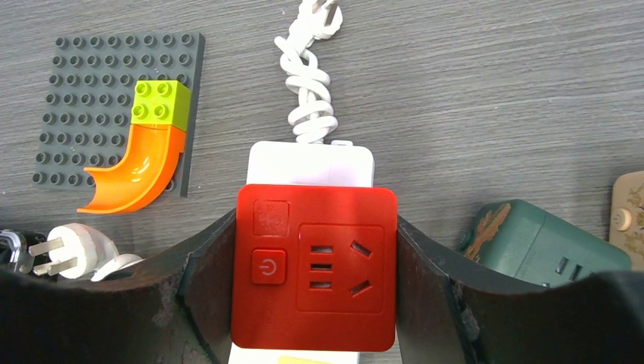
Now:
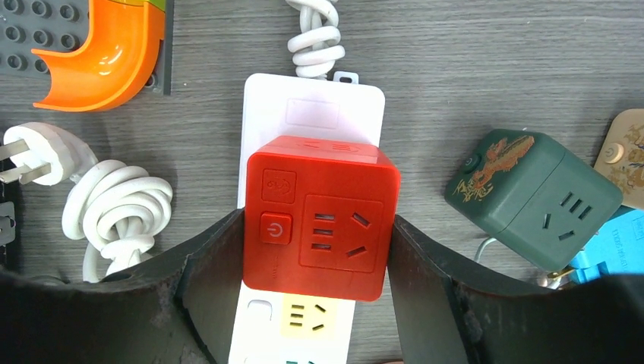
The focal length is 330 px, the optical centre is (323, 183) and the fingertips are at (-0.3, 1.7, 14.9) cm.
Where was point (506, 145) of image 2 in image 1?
[491, 216]
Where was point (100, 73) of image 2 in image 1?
[132, 180]
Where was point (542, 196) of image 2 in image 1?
[533, 263]
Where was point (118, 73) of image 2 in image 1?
[145, 180]
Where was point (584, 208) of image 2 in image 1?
[587, 275]
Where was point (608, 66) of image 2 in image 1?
[589, 137]
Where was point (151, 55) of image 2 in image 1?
[171, 164]
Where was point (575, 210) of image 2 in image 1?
[577, 278]
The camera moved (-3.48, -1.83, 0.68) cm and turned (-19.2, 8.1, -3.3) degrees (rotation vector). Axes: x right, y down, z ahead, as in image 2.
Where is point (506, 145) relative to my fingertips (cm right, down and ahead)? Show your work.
Match in image 1: (491, 216)
Lens distortion: small
Corrected for the turn = (491, 216) rotated by (19.2, -8.1, 3.3) degrees = (439, 113)
Shift in x = 439 - 506 = -67 px
Pixels from centre = 439 - 323 = 116 px
Depth = (focal length * move right - pixels from centre * move ahead) / shift = (330 * (-3.48) - 116 * 0.68) / (-67) = (-1148.4 - 78.88) / (-67) = -1227.28 / (-67) = 18.3 cm
Right of the camera = (x - centre x) * depth / focal length = (506 - 323) * 18.3 / 330 = 10.1 cm
Down from the camera = (y - centre y) * depth / focal length = (145 - 183) * 18.3 / 330 = -2.1 cm
From the fingertips = (right, down, depth) - fingertips = (10.1, -2.1, 18.3) - (-0.3, 1.7, 14.9) = (10.4, -3.8, 3.4) cm
Would the fingertips close on that exact spot? no
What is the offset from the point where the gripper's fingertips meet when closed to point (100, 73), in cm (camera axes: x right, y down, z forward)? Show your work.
Match in image 1: (132, 180)
Lens distortion: small
Corrected for the turn = (132, 180) rotated by (19.2, -8.1, 3.3) degrees = (50, 43)
Shift in x = 50 - 100 = -50 px
Pixels from centre = 50 - 323 = -273 px
Depth = (focal length * move right - pixels from centre * move ahead) / shift = (330 * (-3.48) - (-273) * 0.68) / (-50) = (-1148.4 - (-185.64)) / (-50) = -962.76 / (-50) = 19.3 cm
Right of the camera ≈ -13.3 cm
Down from the camera ≈ -6.5 cm
From the fingertips = (right, down, depth) - fingertips = (-13.3, -6.5, 19.3) - (-0.3, 1.7, 14.9) = (-13.0, -8.2, 4.4) cm
Would the fingertips close on that exact spot? no
